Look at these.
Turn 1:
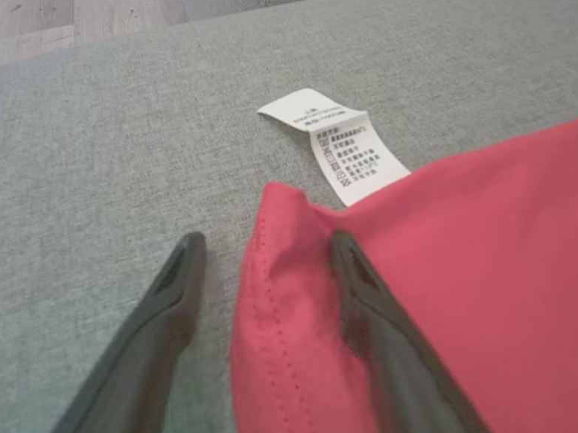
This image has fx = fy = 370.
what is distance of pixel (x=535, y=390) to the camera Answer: I'd estimate 8.7 centimeters.
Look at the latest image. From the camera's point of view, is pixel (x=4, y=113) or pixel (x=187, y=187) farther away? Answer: My answer is pixel (x=4, y=113).
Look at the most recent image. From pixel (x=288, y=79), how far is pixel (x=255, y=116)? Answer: It comes to 2.8 centimeters.
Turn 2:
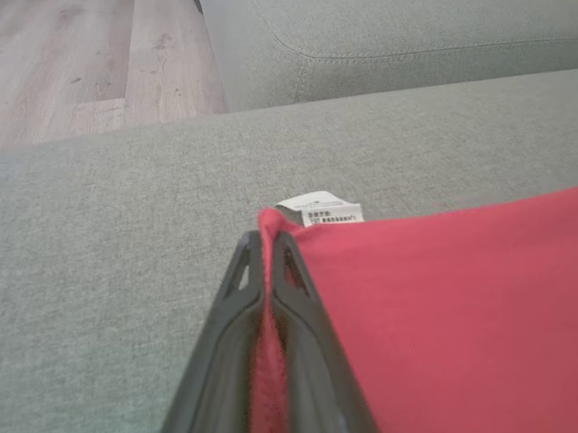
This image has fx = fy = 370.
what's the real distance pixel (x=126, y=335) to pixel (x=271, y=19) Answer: roughly 44.7 centimeters
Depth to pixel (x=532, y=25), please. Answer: I'd say 45.4 centimeters.
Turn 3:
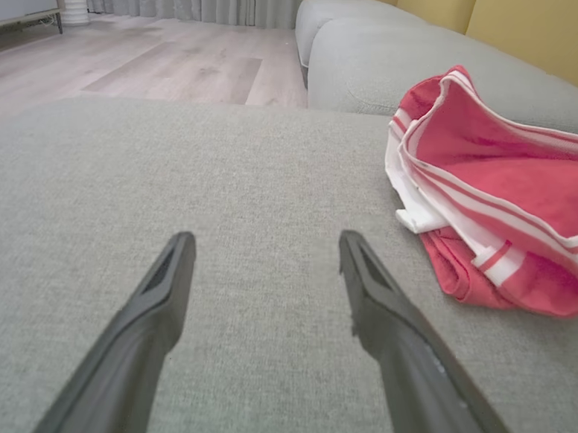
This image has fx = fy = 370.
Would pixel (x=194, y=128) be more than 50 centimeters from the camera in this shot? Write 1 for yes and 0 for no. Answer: 0
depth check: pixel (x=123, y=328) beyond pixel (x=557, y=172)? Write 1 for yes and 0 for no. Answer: 0
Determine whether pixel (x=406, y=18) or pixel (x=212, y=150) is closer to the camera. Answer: Should be pixel (x=212, y=150).
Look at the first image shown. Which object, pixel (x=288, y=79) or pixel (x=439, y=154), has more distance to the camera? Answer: Pixel (x=288, y=79) is farther.
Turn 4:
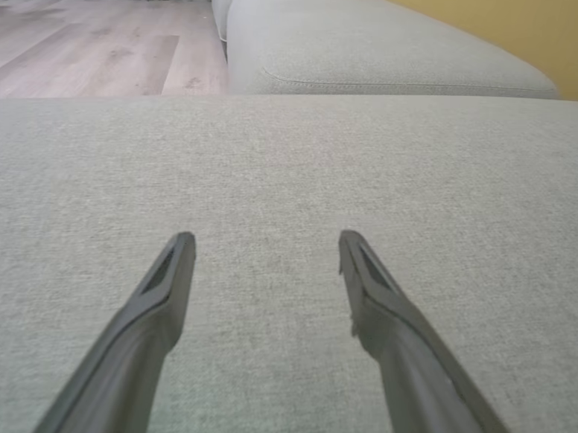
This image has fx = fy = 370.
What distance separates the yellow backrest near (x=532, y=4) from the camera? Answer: I'd estimate 77.5 centimeters.
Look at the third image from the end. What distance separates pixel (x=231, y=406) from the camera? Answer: That's 6.0 centimeters.
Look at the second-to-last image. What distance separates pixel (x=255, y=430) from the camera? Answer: Approximately 14.3 centimeters.
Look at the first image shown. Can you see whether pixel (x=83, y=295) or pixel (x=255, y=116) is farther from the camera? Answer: pixel (x=255, y=116)
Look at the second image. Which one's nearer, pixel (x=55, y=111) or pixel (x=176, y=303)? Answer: Pixel (x=176, y=303), it seems.
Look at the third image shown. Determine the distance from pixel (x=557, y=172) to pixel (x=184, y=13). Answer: About 374.7 centimeters, straight-line.
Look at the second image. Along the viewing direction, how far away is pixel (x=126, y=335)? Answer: Roughly 12.6 centimeters.
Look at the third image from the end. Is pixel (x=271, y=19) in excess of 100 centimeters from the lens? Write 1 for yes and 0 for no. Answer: 0
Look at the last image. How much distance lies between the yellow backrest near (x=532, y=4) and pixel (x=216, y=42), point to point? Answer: 160.7 centimeters
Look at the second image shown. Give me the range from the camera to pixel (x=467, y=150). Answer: 20.5 centimeters, roughly.
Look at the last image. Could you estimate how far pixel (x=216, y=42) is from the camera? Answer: About 198.6 centimeters from the camera.
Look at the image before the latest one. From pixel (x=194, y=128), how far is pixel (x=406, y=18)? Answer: That's roughly 141.9 centimeters.
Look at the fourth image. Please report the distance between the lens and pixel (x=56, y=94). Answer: Somewhere near 126.1 centimeters.
